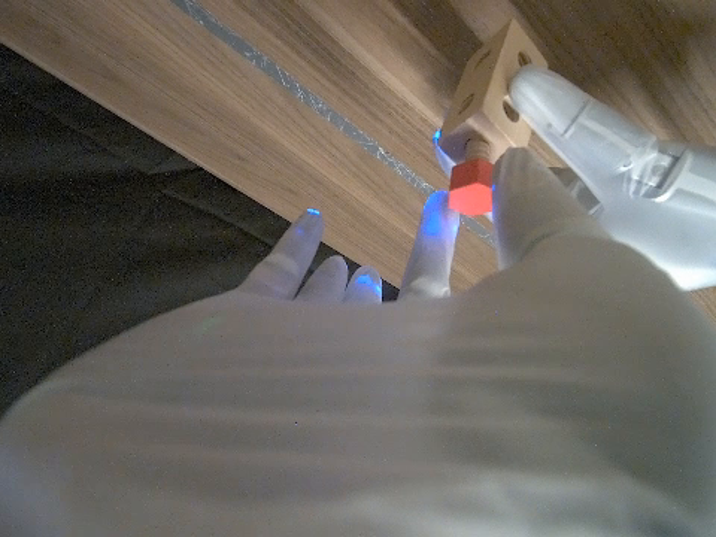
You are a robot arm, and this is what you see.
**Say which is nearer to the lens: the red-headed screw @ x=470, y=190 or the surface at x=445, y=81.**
the red-headed screw @ x=470, y=190

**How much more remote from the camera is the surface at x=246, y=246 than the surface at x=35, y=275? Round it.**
around 13 cm

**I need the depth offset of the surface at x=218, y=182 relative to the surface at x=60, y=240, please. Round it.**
around 10 cm

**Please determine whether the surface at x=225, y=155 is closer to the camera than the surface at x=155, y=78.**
no

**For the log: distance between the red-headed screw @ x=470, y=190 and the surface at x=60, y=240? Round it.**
around 53 cm

